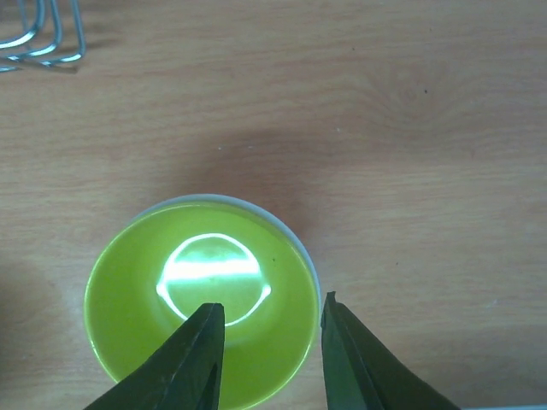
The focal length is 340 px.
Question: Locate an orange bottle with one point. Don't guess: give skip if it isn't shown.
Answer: skip

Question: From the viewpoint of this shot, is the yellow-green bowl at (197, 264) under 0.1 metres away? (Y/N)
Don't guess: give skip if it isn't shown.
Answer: N

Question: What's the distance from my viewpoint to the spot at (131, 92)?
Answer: 0.212 metres

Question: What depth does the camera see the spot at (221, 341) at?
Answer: 0.092 metres

